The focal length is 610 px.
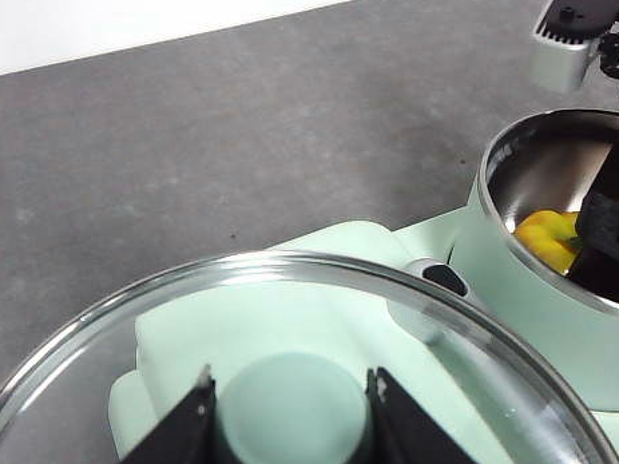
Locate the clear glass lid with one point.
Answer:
[298, 408]

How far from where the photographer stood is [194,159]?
535mm

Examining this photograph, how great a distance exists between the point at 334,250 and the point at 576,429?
0.216m

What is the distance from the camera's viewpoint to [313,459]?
103mm

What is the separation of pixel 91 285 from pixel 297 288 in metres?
0.289

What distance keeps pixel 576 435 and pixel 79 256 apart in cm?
38.4

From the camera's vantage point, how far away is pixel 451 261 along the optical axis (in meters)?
0.384

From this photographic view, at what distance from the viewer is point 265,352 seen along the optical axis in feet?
0.615

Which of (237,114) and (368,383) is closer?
(368,383)

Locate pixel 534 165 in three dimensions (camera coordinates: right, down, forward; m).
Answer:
(0.137, -0.041, 0.377)

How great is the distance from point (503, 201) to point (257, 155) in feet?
0.790

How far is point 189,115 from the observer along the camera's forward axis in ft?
1.896

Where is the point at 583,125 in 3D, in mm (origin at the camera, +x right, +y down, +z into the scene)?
(164, -64, 372)

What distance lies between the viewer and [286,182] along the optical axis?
0.521 m

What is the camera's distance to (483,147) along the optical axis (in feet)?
1.857

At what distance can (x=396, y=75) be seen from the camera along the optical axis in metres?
0.639

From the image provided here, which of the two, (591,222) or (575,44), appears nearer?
(575,44)

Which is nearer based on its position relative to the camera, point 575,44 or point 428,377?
point 428,377
